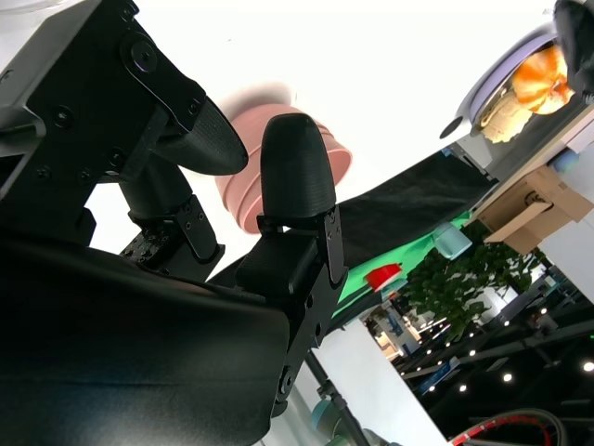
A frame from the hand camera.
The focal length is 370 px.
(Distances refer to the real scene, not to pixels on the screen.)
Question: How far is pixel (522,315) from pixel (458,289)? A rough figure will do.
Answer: It comes to 190 centimetres.

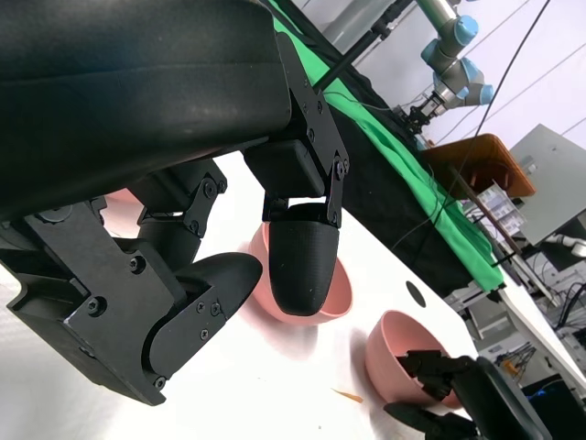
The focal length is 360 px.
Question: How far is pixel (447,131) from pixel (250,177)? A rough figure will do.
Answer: It comes to 158 centimetres.

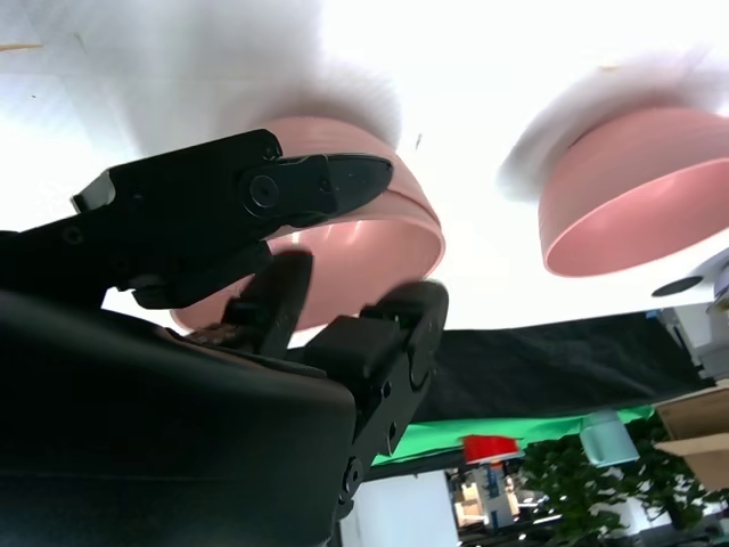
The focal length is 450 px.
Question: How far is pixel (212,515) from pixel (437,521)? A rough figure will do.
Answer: It comes to 188 centimetres.

